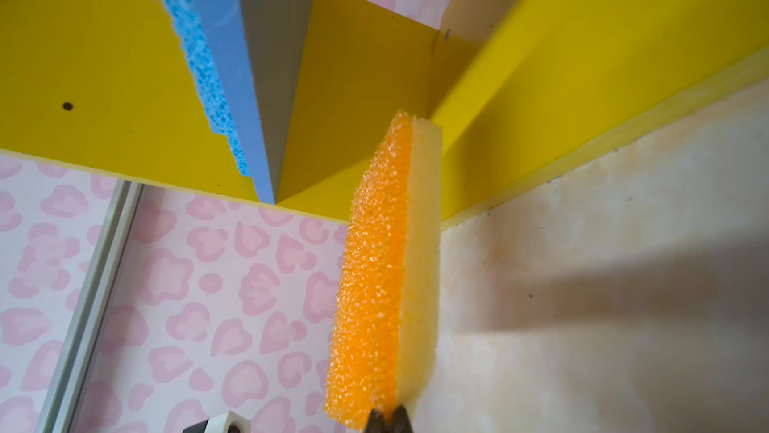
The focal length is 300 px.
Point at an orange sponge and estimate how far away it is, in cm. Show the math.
Location: (386, 313)
Opposite edges: (375, 408), (413, 117)
Size in pixels = √((413 - 375)² + (408 - 117)²) = 293 px
Physical size ≈ 9.7 cm
Distance from the camera = focal length · physical size / size in pixels = 300 · 9.7 / 293 = 9.9 cm
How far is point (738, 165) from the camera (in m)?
0.08
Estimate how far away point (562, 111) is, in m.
0.13
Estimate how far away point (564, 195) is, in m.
0.13
